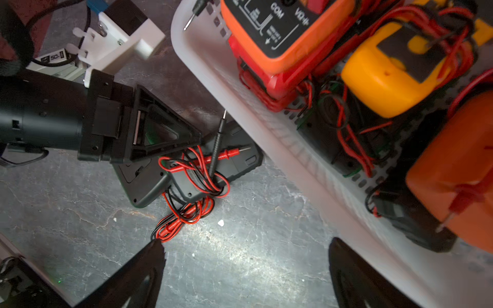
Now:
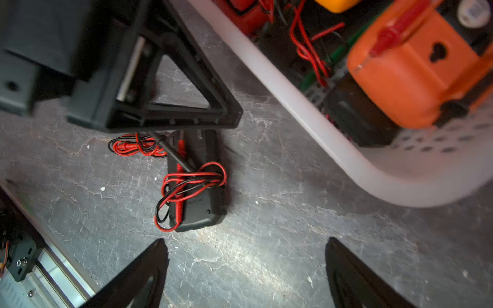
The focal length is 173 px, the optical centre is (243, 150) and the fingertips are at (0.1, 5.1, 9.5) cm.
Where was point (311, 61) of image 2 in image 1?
[358, 159]
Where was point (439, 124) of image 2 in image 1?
out of view
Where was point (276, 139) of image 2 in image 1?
[317, 215]
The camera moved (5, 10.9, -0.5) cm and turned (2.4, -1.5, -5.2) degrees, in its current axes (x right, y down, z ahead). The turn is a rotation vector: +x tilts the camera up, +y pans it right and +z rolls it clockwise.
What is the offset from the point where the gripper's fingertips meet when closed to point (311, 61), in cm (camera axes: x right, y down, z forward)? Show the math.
Match in image 1: (358, 159)
Lens distortion: small
Without the rotation = (358, 159) rotated by (-2.4, 1.5, 5.2) degrees = (364, 177)
Shift in y = 177 - 61 = 116 px
Pixels from centre = 177 - 150 = 27 px
Depth = (focal length * move down - pixels from centre * move ahead) / shift = (173 * 10.9 - 27 * (-0.5)) / 116 = (1885.7 - (-13.5)) / 116 = 1899.2 / 116 = 16.4 cm
Right of the camera ≈ 6.4 cm
Down from the camera ≈ -7.9 cm
Offset = (right, down, depth) - fingertips = (6.4, -7.9, 16.4) - (0.1, 5.1, 9.5) = (6.3, -13.0, 6.9) cm
Between the fingers? no
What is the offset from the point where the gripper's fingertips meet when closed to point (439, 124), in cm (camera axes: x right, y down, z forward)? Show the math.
Match in image 1: out of view, so can't triangulate
Estimated depth ≈ 12.0 cm
Right of the camera = (x - centre x) * depth / focal length = (439 - 243) * 12.0 / 173 = 13.6 cm
Down from the camera = (y - centre y) * depth / focal length = (124 - 150) * 12.0 / 173 = -1.8 cm
Offset = (right, down, depth) - fingertips = (13.6, -1.8, 12.0) - (0.1, 5.1, 9.5) = (13.5, -6.9, 2.5) cm
Between the fingers? no
